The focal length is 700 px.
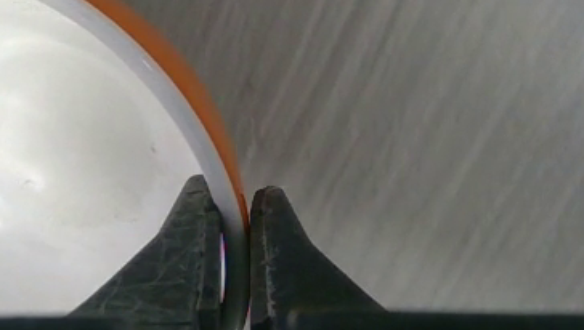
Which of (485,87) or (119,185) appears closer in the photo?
(119,185)

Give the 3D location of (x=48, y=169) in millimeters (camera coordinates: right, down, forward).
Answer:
(-60, 1, 168)

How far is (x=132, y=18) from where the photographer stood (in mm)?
122

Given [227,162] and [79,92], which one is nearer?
[227,162]

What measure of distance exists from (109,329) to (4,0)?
0.124m

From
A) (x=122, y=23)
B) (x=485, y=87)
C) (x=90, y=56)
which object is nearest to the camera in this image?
(x=122, y=23)

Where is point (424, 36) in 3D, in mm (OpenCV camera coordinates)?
(42, -42, 224)

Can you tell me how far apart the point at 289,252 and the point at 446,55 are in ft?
0.464

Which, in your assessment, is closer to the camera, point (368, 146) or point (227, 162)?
point (227, 162)

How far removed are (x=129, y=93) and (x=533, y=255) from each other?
15.7 centimetres

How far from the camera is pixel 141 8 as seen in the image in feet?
0.762

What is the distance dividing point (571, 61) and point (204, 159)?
0.150m

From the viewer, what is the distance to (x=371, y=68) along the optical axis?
0.230 metres

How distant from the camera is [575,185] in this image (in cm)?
23.6

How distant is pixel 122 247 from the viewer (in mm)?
173

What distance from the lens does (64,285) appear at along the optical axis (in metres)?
0.174

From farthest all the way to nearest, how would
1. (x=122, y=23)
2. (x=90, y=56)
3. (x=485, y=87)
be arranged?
1. (x=485, y=87)
2. (x=90, y=56)
3. (x=122, y=23)

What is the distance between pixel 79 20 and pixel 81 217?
75 millimetres

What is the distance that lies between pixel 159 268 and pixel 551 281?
0.189 metres

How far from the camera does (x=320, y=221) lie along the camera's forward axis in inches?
9.87

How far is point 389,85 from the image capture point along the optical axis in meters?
0.232

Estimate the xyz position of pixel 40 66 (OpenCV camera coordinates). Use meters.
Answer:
(-0.058, -0.023, 0.156)

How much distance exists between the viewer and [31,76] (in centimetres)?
15.7
